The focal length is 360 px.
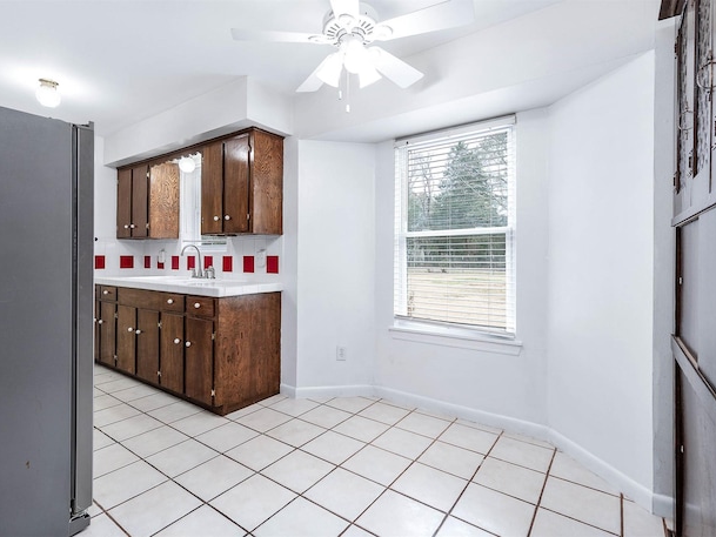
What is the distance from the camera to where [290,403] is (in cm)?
285

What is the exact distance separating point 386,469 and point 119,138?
414 centimetres

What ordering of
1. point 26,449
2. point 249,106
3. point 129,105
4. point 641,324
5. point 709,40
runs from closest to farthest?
point 709,40
point 26,449
point 641,324
point 249,106
point 129,105

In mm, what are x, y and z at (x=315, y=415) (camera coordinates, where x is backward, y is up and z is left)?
(-2630, -1083, 313)

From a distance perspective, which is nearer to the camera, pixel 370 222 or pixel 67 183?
pixel 67 183

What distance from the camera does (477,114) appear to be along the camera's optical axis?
95.1 inches

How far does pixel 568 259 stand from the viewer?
214cm

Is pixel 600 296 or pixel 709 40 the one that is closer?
pixel 709 40

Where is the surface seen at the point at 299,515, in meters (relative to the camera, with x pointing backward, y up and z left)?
(-1.59, -1.10, 0.26)

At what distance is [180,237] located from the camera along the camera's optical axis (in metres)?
3.89

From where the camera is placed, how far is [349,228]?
301 centimetres

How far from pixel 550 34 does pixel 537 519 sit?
2375mm

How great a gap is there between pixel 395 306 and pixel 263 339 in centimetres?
112

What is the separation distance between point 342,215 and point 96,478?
2.27 meters

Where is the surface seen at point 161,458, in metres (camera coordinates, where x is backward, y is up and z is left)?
(-2.03, -1.08, 1.12)

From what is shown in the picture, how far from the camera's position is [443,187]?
2.72 metres

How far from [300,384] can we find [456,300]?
144 centimetres

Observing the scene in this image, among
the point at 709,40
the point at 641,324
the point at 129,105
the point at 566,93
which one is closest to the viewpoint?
the point at 709,40

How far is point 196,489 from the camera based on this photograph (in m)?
1.75

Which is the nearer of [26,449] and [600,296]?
[26,449]

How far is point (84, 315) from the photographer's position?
1.47 meters

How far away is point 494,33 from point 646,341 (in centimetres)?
183

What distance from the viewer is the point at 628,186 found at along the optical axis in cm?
178
